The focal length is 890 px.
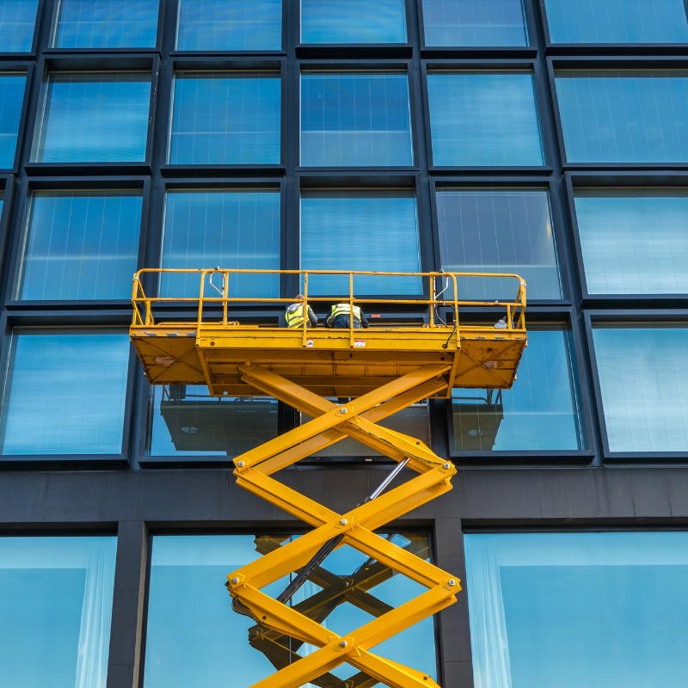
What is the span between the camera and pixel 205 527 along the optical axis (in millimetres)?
17234

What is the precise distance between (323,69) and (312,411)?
33.7 ft

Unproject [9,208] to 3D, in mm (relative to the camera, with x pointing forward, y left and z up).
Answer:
(20094, 7540, 3057)

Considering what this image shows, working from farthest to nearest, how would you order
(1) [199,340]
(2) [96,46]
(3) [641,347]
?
(2) [96,46] > (3) [641,347] > (1) [199,340]

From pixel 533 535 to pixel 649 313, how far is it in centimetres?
557

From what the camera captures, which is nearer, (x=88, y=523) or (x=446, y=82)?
(x=88, y=523)

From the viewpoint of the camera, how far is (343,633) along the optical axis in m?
16.3

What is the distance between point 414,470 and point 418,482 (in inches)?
66.8

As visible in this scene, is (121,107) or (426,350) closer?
(426,350)

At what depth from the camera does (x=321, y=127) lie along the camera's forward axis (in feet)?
71.1

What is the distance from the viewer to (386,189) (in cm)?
2102

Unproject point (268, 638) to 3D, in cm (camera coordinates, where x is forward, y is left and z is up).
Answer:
(1627, 137, -538)

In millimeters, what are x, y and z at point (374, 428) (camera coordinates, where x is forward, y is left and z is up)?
(15891, -545, -1512)

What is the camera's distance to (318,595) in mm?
16562

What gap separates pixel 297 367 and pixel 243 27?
11030 millimetres

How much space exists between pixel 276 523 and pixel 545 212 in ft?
31.1

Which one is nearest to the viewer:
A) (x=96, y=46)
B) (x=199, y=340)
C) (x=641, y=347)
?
(x=199, y=340)

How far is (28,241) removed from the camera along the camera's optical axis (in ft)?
66.1

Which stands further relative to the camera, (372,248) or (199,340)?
(372,248)

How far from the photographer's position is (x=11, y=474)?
17.3m

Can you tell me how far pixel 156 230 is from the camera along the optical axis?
65.7 ft

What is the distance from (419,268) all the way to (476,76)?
231 inches

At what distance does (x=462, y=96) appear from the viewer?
72.7 feet
